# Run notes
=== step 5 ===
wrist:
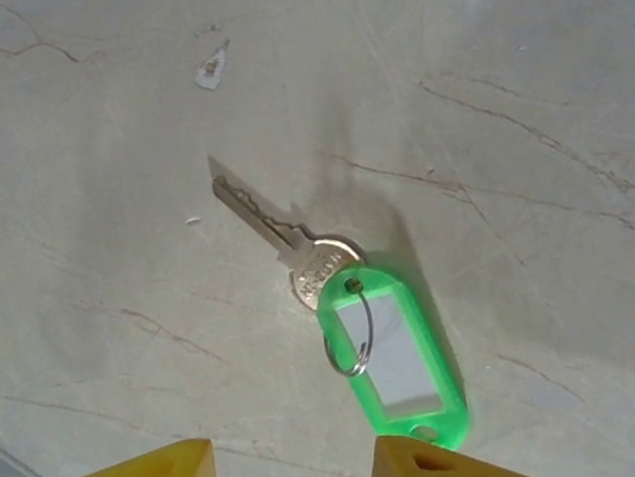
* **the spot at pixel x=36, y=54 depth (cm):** 13.5
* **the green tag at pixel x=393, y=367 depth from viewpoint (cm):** 12.6
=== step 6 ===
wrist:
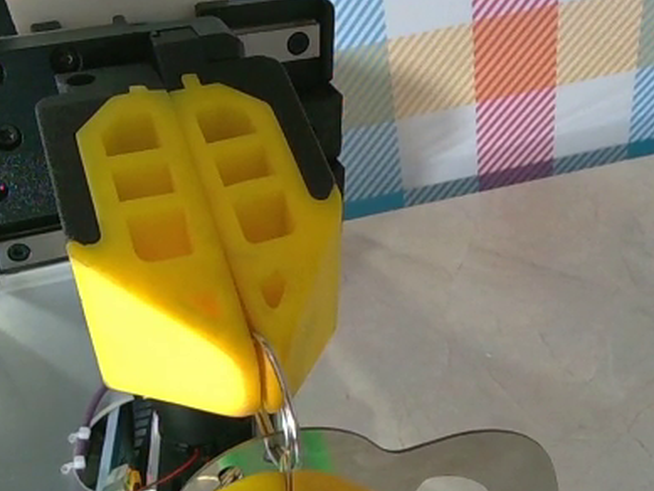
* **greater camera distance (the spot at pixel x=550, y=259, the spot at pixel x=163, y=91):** spot at pixel x=550, y=259
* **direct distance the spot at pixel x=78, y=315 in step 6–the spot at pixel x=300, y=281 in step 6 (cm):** 58.2
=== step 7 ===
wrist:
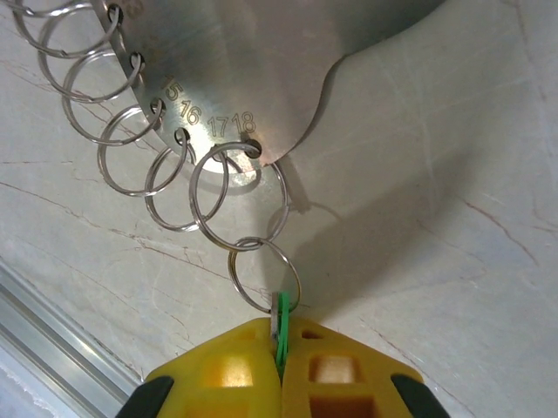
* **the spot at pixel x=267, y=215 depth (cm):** 8.4
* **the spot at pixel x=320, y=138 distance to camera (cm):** 7.1
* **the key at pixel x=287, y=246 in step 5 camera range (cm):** 12.6
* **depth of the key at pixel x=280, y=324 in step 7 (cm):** 8.4
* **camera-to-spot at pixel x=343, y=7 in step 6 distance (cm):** 65.1
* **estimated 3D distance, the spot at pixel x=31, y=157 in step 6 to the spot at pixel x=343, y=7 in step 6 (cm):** 55.1
